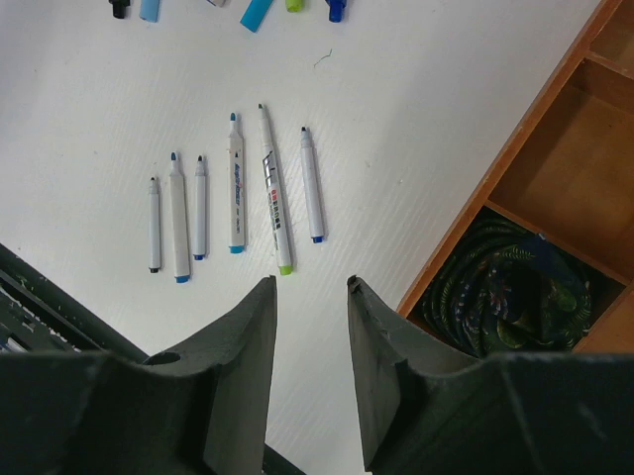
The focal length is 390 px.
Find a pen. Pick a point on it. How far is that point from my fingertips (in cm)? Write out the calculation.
Where the fingertips would meet: at (312, 282), depth ≈ 14.9 cm
Pen: at (271, 177), depth ≈ 29.5 cm
Ahead = object depth - fingertip depth = 29.5 - 14.9 = 14.6 cm
Right of the fingertips ≈ -3.3 cm
Down from the fingertips ≈ -6.3 cm
Total distance = sqrt(ahead^2 + right^2 + down^2) = sqrt(14.6^2 + (-3.3)^2 + (-6.3)^2) = 16.2 cm
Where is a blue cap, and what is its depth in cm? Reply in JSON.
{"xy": [149, 14], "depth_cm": 31.5}
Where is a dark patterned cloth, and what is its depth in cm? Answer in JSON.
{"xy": [507, 292], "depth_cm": 19.3}
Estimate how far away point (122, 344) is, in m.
0.385
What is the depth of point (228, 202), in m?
0.318
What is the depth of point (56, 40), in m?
0.357
